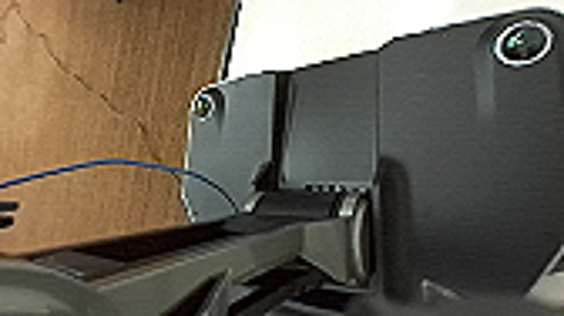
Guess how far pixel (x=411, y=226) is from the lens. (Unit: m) Approximately 0.399 m.
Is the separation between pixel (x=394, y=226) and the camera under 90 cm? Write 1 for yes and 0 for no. 1
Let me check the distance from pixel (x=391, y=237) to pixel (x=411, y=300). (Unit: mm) They're about 83 mm apart.
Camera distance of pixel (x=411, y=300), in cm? Around 38.9 cm.
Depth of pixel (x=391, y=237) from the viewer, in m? That's 0.401 m.
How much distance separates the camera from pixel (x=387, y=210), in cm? Roughly 40.6 cm.
